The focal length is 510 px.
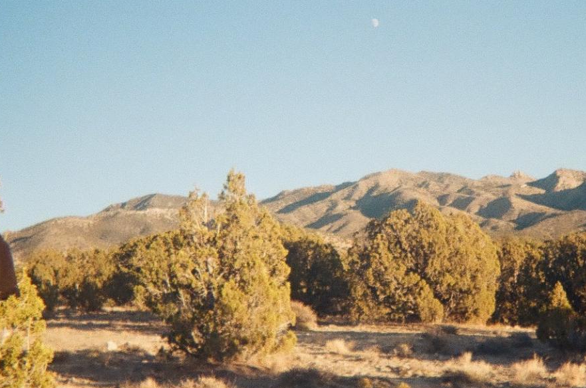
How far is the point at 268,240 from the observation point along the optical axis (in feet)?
54.6

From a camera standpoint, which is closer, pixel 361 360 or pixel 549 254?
pixel 361 360

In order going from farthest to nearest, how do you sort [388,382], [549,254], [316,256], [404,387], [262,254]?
[316,256]
[549,254]
[262,254]
[388,382]
[404,387]

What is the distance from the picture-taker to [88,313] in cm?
3743

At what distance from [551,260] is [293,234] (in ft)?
55.8

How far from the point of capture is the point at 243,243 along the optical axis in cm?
1576

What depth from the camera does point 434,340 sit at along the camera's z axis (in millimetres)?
17881

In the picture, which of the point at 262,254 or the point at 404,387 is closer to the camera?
the point at 404,387

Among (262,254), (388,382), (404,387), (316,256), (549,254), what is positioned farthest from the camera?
(316,256)

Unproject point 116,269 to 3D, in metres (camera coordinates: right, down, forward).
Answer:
(-12.45, 5.41, 39.99)

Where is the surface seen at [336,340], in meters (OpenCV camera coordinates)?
(1.75, 5.49, 19.40)

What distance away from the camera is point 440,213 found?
2673 centimetres

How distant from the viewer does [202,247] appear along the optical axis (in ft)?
51.7

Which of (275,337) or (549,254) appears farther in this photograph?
(549,254)

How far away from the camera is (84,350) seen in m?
20.3

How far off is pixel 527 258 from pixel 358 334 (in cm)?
1444

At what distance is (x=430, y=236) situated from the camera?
83.7 feet

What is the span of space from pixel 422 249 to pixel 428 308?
298 cm

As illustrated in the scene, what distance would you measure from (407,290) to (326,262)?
7716 mm

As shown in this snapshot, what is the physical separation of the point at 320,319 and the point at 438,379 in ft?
55.6

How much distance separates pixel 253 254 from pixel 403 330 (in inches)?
413

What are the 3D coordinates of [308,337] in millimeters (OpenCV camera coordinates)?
(784, 6061, 22140)

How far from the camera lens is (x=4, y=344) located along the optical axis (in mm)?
7684
